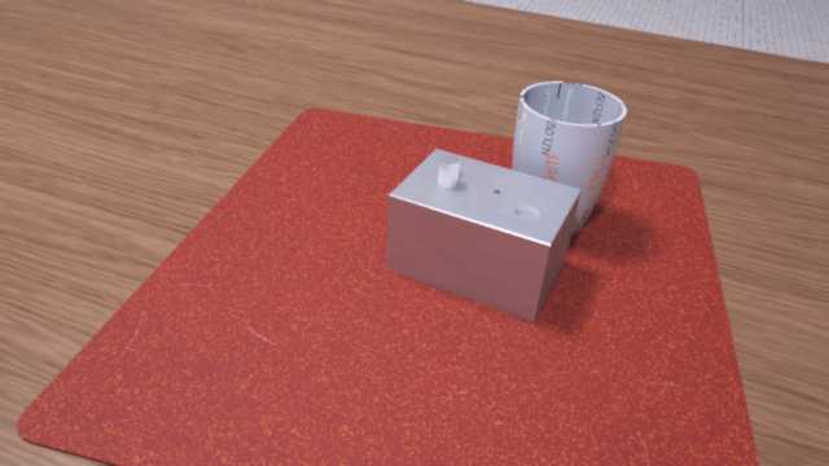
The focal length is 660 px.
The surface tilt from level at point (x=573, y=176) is 87 degrees.
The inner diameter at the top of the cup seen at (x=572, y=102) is 0.07 m.
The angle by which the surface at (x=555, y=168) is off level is 87 degrees.
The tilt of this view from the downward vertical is 55 degrees.
